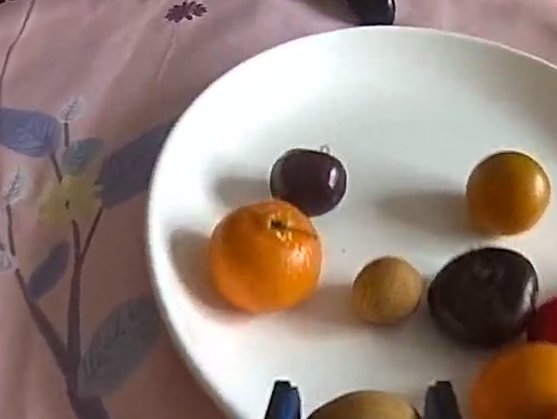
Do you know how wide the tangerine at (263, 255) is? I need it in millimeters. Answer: approximately 40mm
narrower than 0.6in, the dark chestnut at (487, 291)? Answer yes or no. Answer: no
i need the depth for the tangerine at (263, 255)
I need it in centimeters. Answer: approximately 20.0cm
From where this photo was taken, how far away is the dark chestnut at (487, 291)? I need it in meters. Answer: approximately 0.216m
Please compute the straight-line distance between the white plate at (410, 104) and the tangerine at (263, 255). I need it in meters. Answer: approximately 0.141m
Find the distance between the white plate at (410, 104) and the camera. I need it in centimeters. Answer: approximately 30.4cm
